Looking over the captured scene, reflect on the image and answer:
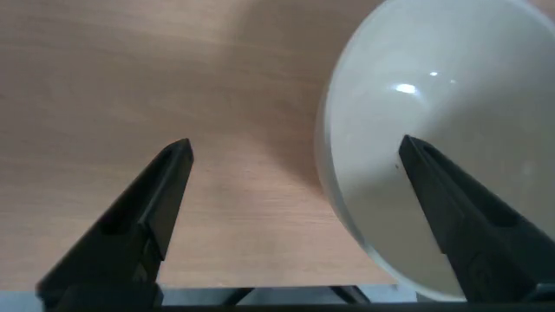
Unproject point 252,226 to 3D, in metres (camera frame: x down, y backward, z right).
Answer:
(0.044, -0.182, -0.016)

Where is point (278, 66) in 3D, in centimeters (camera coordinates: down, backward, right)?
(-6.2, -18.8, 0.1)

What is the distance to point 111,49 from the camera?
169 millimetres

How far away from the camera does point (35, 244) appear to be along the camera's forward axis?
0.160 m

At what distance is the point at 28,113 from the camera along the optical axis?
161 mm

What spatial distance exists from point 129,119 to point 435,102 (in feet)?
0.631

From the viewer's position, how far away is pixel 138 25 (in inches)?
6.73

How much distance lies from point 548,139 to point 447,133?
48 mm

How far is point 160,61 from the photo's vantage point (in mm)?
174

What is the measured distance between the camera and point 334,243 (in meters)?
0.189

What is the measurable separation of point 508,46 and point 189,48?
0.179m

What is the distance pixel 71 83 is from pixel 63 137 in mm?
32

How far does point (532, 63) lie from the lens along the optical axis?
0.142 meters

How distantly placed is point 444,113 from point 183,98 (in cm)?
16.7

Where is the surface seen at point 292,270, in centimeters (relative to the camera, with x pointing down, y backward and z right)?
(7.3, -18.3, 1.0)

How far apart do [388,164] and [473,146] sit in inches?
2.10

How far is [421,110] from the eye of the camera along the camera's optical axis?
0.181 m

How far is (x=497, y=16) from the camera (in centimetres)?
13.6
